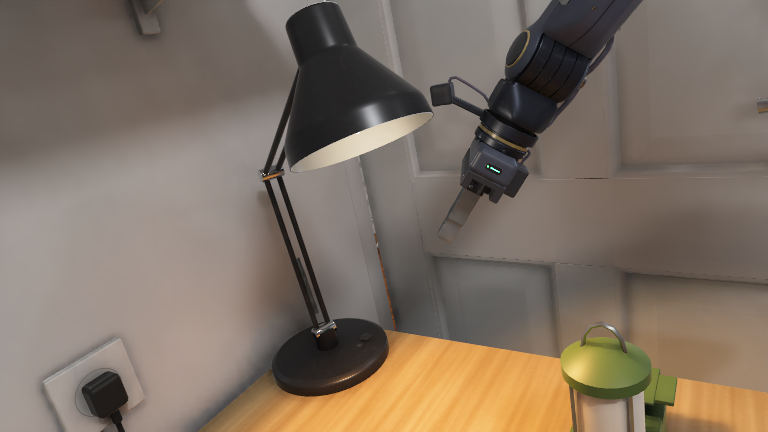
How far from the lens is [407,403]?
0.623 metres

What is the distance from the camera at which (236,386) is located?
2.365 ft

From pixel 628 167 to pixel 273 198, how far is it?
49.0 centimetres

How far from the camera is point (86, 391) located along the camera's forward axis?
529 millimetres

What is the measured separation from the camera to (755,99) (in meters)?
0.607

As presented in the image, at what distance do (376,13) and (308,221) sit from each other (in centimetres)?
35.3

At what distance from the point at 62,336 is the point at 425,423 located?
15.59 inches

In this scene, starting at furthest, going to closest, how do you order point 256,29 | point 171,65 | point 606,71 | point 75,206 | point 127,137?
point 256,29
point 606,71
point 171,65
point 127,137
point 75,206

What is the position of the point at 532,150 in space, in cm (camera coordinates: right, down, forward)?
(22.6, -10.0, 78.9)

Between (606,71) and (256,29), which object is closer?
(606,71)

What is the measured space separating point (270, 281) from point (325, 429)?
0.245 m

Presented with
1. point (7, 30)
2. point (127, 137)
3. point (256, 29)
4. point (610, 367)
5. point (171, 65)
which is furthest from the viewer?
point (256, 29)

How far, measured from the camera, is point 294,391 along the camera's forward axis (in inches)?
26.76

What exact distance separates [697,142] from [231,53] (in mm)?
620

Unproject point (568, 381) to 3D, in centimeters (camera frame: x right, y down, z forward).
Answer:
(14.8, 13.3, 41.5)

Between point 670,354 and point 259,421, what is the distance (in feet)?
1.976

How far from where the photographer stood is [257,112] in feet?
2.444

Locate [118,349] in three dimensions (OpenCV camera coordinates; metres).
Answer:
(-0.292, 0.147, 0.571)

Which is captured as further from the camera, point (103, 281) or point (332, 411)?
point (332, 411)

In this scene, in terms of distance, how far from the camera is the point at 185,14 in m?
0.645

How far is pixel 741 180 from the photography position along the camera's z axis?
64.2cm

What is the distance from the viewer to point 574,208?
0.774 m

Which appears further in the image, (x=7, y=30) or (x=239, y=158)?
(x=239, y=158)
